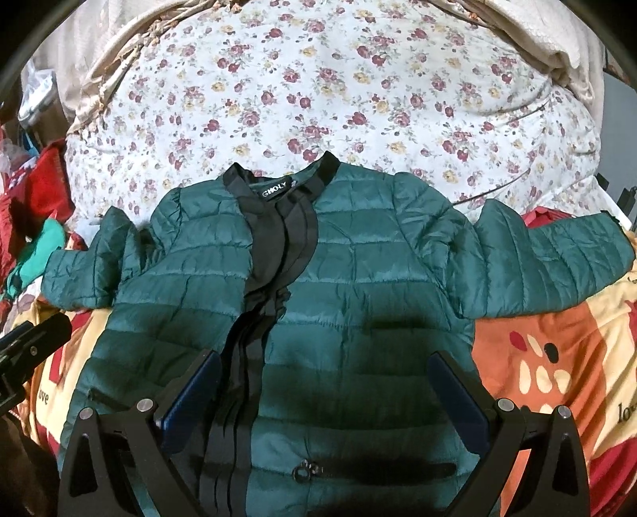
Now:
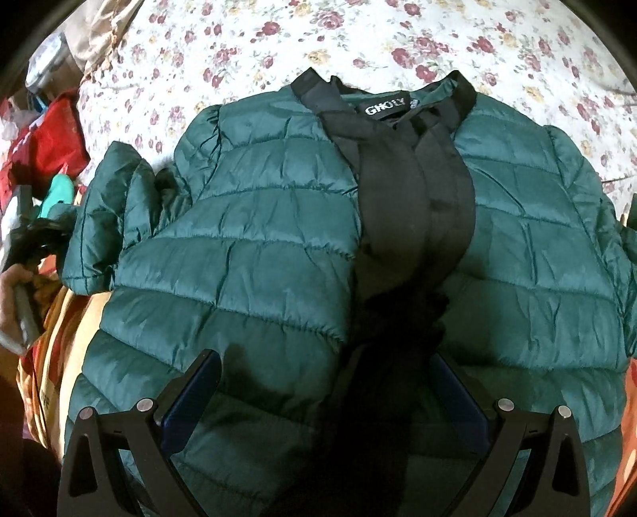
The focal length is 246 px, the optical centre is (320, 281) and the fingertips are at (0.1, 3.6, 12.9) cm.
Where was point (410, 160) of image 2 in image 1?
[280, 224]
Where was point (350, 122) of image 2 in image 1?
[252, 203]
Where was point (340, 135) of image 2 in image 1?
[247, 211]
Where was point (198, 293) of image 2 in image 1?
[170, 303]
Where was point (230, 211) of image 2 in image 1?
[187, 259]
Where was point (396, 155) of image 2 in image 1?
[274, 222]
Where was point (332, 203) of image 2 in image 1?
[240, 253]
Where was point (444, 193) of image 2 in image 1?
[298, 240]
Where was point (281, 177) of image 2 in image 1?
[215, 239]
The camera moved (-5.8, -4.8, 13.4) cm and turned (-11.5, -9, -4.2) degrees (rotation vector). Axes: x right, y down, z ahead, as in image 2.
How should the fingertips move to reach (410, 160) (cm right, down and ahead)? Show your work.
Same point in image 1: (280, 224)
Lens distortion: too large to triangulate
Estimated depth ≈ 14.2 cm
Right of the camera ≈ 6.0 cm
Down from the camera ≈ -8.1 cm
Offset = (right, down, depth) − fingertips = (6.0, -8.1, 14.2) − (0.1, 3.6, 12.9) = (5.9, -11.7, 1.3) cm
Would the fingertips close on that exact spot? no
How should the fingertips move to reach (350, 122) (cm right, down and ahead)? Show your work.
Same point in image 1: (252, 203)
Lens distortion: too large to triangulate
Estimated depth ≈ 16.4 cm
Right of the camera ≈ 2.4 cm
Down from the camera ≈ -12.6 cm
Offset = (right, down, depth) − fingertips = (2.4, -12.6, 16.4) − (0.1, 3.6, 12.9) = (2.3, -16.2, 3.5) cm
Would the fingertips close on that exact spot? no
